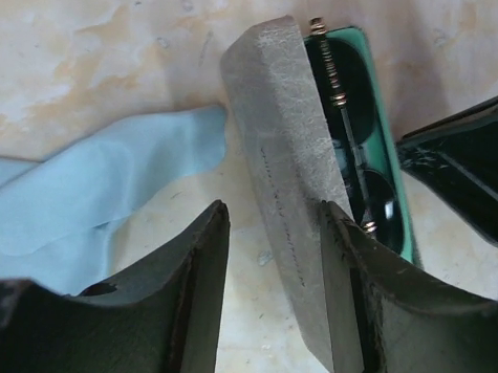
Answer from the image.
Determine the left-right offset of the light blue cloth near (89, 192) from the fingertips.
It comes to 0.088 meters to the left.

how far do the fingers have to go forward to get to the light blue cloth near (89, 192)
Something like 0.031 meters.

